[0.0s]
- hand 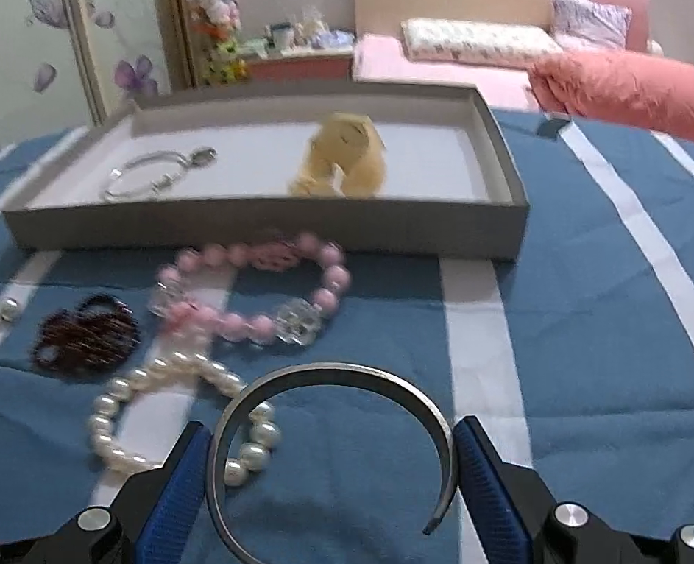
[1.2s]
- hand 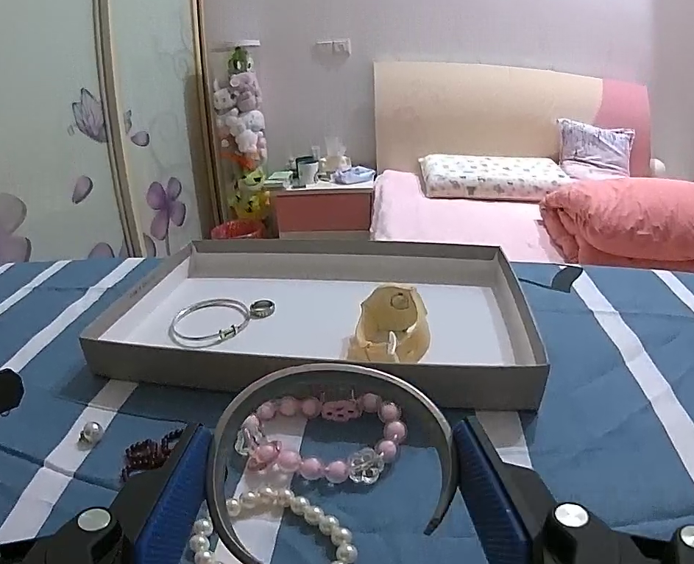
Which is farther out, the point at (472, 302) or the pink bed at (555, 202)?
pink bed at (555, 202)

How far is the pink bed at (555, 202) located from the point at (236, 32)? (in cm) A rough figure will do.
178

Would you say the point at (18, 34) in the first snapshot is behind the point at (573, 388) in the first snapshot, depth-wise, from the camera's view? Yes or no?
Yes.

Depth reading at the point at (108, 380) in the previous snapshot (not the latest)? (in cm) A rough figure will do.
18

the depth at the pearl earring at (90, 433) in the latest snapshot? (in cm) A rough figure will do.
24

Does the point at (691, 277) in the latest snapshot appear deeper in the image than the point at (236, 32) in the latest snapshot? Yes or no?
No.

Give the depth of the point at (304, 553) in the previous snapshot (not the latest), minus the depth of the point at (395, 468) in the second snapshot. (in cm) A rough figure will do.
-10

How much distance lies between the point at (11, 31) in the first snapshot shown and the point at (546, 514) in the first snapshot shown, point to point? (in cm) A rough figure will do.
155

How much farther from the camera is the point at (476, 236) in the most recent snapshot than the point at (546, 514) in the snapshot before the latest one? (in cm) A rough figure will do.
138

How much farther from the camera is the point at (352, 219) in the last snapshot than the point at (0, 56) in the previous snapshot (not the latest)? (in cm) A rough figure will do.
118

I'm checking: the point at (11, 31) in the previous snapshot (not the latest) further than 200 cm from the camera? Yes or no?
No.

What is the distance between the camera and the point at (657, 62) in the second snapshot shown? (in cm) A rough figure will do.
187

